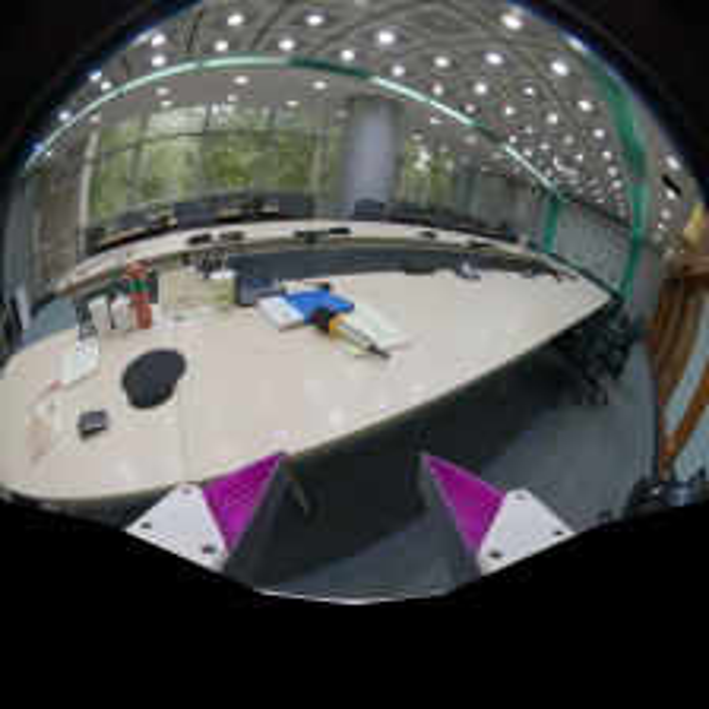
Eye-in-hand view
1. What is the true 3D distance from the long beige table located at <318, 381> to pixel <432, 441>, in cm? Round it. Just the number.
109
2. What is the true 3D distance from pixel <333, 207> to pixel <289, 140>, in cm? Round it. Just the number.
213
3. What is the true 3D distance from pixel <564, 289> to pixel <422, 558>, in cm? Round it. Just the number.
299
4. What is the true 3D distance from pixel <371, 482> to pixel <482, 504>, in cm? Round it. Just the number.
130
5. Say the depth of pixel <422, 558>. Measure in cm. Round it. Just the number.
93
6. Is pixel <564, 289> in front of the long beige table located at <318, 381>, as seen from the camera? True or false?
False
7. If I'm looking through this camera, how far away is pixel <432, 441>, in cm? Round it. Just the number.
151
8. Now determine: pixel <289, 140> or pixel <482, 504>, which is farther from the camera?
pixel <289, 140>
